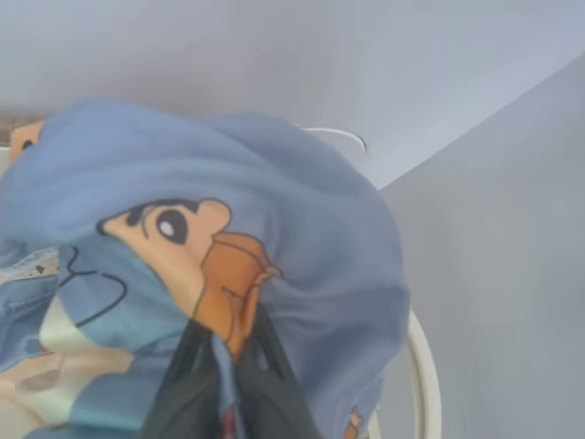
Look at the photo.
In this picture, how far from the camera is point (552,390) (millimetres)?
451

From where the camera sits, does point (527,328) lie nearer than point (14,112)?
no

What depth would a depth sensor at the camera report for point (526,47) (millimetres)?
217

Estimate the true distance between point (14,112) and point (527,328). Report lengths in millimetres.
493

